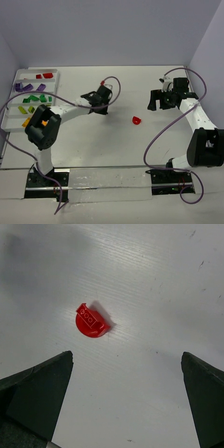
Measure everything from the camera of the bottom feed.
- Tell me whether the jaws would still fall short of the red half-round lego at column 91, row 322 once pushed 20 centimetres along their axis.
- No.
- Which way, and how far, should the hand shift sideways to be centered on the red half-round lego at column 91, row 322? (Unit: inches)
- Left: 2.1 inches.
